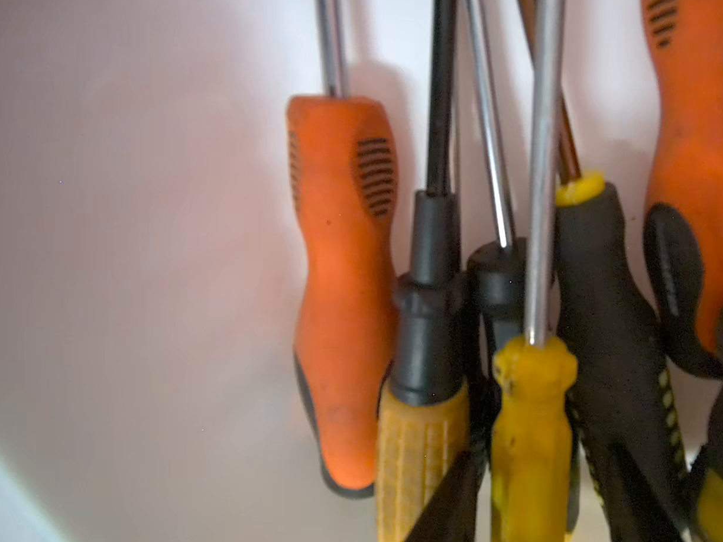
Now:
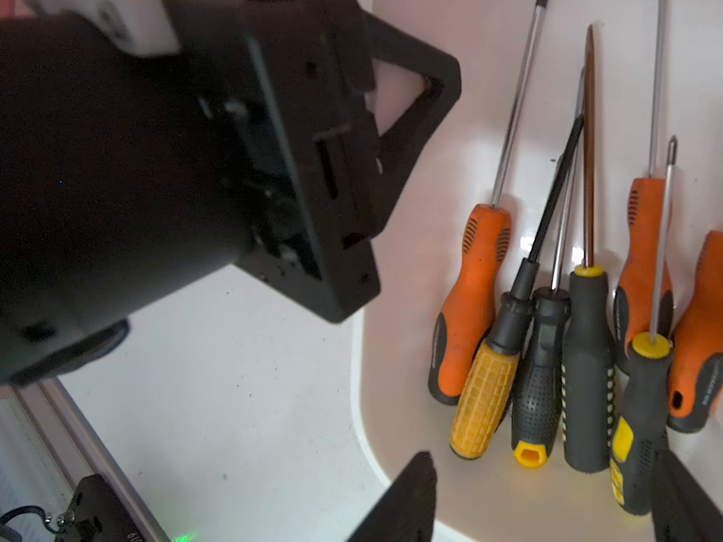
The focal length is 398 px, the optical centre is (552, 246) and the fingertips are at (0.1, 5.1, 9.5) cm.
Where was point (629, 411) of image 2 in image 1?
out of view
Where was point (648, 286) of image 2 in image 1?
out of view
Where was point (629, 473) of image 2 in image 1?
out of view
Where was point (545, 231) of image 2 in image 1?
[447, 122]
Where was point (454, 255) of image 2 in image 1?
[289, 225]
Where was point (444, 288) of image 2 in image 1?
[293, 296]
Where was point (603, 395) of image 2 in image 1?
[655, 425]
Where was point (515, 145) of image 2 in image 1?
out of view
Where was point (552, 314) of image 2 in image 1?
[506, 298]
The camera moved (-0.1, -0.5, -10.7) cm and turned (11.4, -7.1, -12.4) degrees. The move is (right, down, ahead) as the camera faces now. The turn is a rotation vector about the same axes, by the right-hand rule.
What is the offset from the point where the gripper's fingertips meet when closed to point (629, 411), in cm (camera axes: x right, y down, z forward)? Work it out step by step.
Same point in image 1: out of view, so can't triangulate
Estimated depth ≈ 16.8 cm
Right of the camera ≈ 3.3 cm
Down from the camera ≈ 6.5 cm
Offset = (right, down, depth) - fingertips = (3.3, 6.5, 16.8) - (0.1, 5.1, 9.5) = (3.2, 1.4, 7.3) cm
Between the fingers? no
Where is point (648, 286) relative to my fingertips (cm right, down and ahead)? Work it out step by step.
Same point in image 1: out of view, so can't triangulate
Estimated depth ≈ 17.4 cm
Right of the camera = (x - centre x) · depth / focal length = (648 - 552) · 17.4 / 398 = 4.2 cm
Down from the camera = (y - centre y) · depth / focal length = (286 - 246) · 17.4 / 398 = 1.7 cm
Offset = (right, down, depth) - fingertips = (4.2, 1.7, 17.4) - (0.1, 5.1, 9.5) = (4.1, -3.4, 7.9) cm
Between the fingers? no
